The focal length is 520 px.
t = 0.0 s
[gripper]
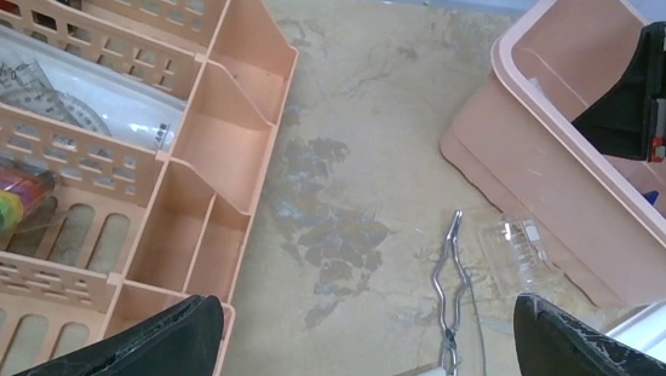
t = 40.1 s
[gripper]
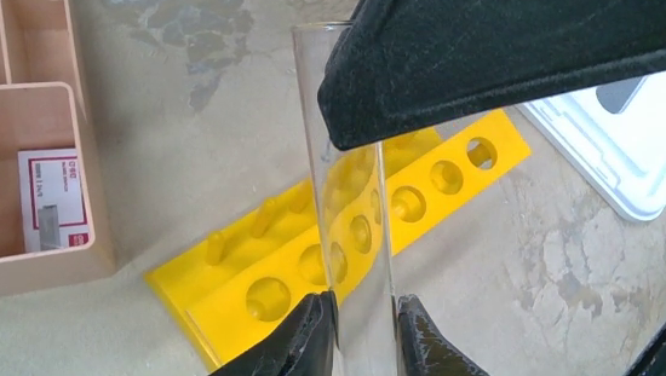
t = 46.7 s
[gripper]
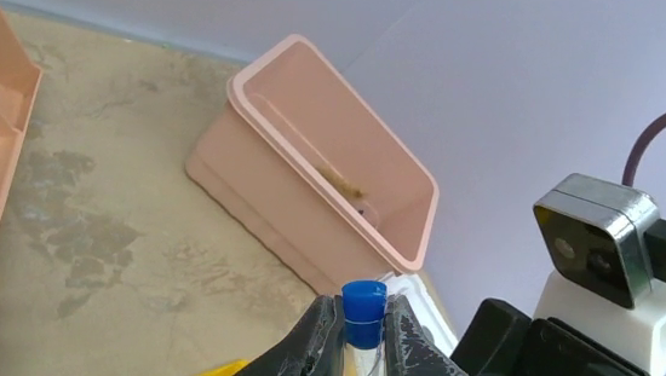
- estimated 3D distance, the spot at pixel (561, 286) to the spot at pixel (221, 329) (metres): 0.411
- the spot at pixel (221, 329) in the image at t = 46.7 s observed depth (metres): 0.543
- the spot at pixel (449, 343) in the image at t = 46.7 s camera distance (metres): 0.777
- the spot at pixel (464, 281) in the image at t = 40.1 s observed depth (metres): 0.390
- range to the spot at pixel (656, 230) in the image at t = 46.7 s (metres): 0.165
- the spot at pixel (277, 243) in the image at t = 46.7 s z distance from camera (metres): 0.635
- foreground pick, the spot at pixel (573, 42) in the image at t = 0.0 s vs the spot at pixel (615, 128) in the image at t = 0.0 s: spot at pixel (615, 128) in the image at t = 0.0 s
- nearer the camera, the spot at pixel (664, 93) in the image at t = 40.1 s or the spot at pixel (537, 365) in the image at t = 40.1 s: spot at pixel (537, 365) in the image at t = 40.1 s
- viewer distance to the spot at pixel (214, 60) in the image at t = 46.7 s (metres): 0.787
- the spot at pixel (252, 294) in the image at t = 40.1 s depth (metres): 0.260
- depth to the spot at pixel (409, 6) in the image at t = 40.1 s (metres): 0.092
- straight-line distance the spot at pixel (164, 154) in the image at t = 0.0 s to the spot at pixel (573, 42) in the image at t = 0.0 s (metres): 0.420
